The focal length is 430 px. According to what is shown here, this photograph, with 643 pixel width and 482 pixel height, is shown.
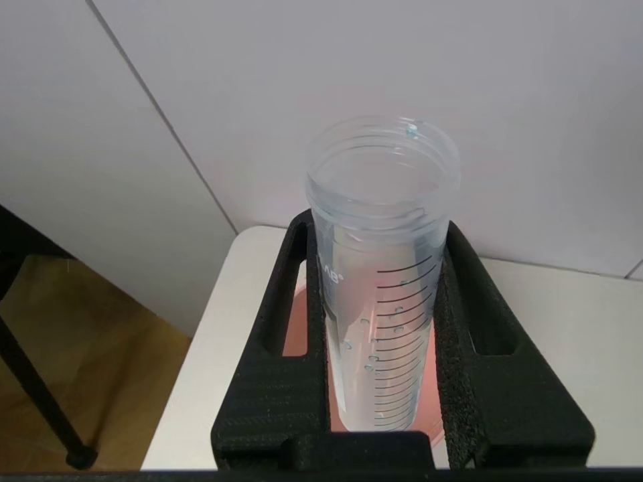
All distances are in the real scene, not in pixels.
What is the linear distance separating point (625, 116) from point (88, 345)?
141.8cm

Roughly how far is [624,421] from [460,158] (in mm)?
251

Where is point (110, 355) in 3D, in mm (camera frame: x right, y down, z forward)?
(-608, 331, 1266)

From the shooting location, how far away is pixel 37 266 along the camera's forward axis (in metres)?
1.493

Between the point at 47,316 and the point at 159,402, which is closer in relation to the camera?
the point at 159,402

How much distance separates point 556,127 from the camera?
0.262 meters

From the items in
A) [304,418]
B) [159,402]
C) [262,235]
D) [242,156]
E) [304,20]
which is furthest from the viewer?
[159,402]

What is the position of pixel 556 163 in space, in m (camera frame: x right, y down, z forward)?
(0.161, -0.053, 0.288)

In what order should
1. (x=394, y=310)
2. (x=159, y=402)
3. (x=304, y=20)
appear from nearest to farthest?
(x=394, y=310), (x=304, y=20), (x=159, y=402)

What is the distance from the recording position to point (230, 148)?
371 mm

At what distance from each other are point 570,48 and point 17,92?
1.378 feet

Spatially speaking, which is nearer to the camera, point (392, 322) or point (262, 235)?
point (392, 322)

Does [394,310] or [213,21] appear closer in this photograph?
[394,310]

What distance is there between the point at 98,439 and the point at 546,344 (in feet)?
3.871

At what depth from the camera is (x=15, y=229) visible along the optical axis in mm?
769

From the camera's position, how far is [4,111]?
1.338 feet

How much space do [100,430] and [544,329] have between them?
1.183 m

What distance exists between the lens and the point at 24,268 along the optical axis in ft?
4.913

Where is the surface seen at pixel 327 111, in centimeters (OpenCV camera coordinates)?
(0.4, -9.1, 30.1)

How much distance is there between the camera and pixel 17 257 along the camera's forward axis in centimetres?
89.7

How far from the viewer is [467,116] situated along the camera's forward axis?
0.272 meters

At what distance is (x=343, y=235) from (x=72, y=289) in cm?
155.4

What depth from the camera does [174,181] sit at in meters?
0.448
